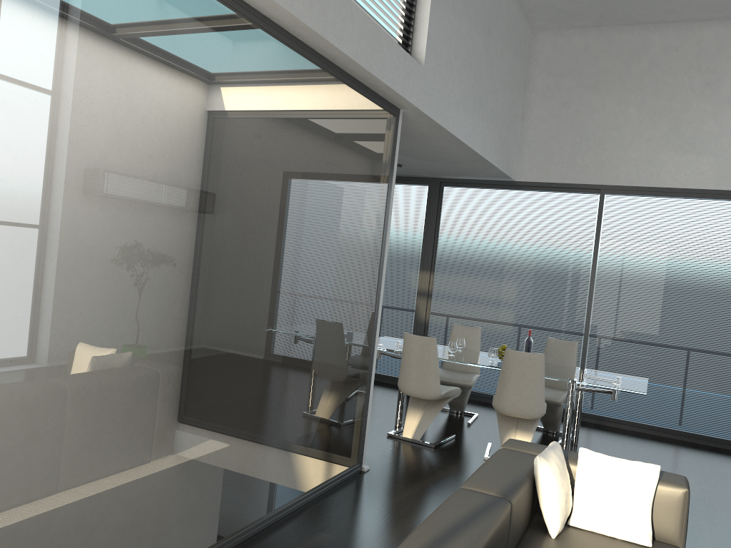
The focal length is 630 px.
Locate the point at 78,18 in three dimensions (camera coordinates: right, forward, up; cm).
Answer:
(-98, 215, 87)

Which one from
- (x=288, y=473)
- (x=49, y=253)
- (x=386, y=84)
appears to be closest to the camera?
(x=49, y=253)

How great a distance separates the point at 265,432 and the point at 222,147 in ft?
5.16

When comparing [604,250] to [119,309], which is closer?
[119,309]

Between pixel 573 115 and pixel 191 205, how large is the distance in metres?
5.78

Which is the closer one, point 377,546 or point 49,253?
point 49,253

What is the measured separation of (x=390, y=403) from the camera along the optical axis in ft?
23.2

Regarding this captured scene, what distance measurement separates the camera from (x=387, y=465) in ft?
16.1

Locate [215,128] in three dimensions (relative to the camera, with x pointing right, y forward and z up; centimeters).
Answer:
(-67, 284, 65)

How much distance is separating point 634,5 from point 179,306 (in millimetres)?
6034

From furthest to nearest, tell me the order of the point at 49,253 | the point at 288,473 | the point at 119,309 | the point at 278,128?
the point at 288,473, the point at 278,128, the point at 119,309, the point at 49,253

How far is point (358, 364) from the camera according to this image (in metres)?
4.49

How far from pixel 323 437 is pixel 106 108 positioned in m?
2.56

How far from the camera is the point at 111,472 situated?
250cm

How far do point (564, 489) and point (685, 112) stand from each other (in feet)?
17.7

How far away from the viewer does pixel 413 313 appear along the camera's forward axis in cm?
812

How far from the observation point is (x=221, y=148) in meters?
2.90

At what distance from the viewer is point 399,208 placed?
825 cm

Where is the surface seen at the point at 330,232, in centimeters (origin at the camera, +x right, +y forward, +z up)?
(-21, 392, 26)

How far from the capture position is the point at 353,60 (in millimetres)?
3628

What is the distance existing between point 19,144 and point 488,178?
6.26 meters

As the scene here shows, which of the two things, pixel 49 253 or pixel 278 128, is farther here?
pixel 278 128

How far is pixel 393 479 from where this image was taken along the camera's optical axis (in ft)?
15.2
